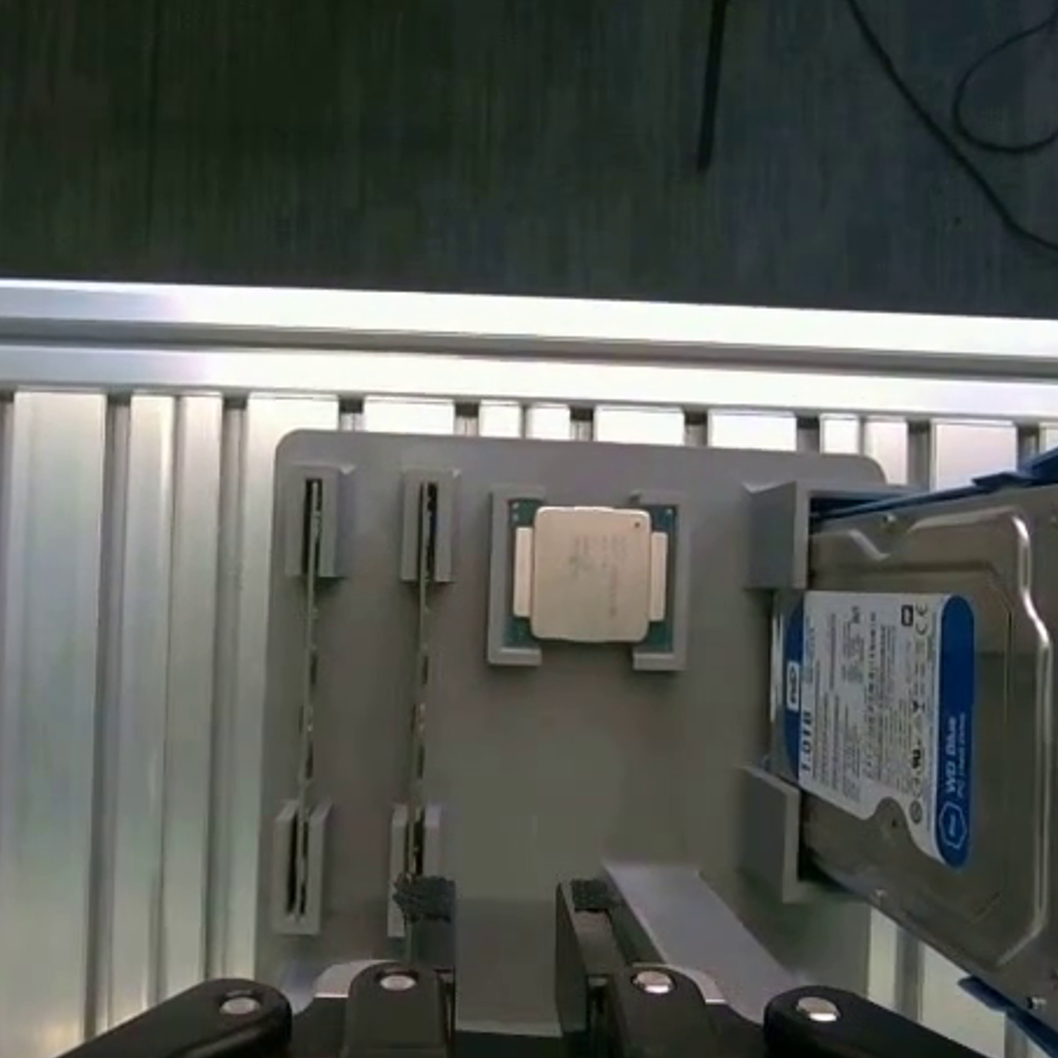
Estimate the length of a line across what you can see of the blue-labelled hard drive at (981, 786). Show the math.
True size ≈ 10.3 cm
Edge pixels: (973, 973), (995, 476)
Size in pixels = √((995 − 973)² + (973 − 476)²) = 497 px
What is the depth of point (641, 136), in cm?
118.3
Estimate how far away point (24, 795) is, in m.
0.31
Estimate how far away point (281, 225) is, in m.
1.16
